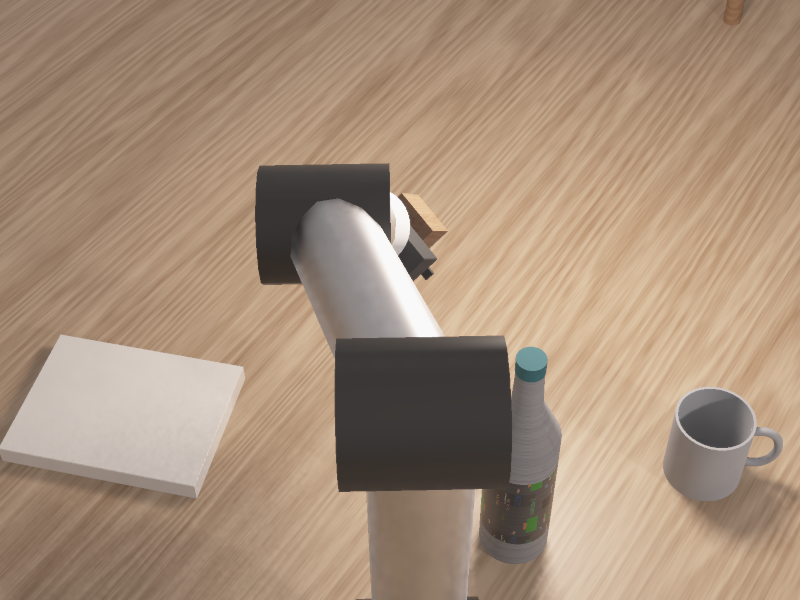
(1) Quick one: depth of the mug @ (716, 429)?
Solution: around 1.49 metres
(2) Quick one: depth of the box @ (125, 415)?
Solution: around 1.51 metres
(3) Quick one: depth of the bottle @ (533, 470)?
Solution: around 1.28 metres
(4) Quick one: depth of the point at (584, 39)?
Solution: around 2.05 metres
(5) Quick one: depth of the point at (85, 392)?
Solution: around 1.54 metres
(6) Quick one: depth of the point at (127, 421)?
Solution: around 1.51 metres
(7) Between the point at (343, 239) and the point at (148, 426), how much farther out is the latter?
Solution: around 0.48 metres
(8) Depth to the point at (351, 267), please.
Solution: around 0.98 metres
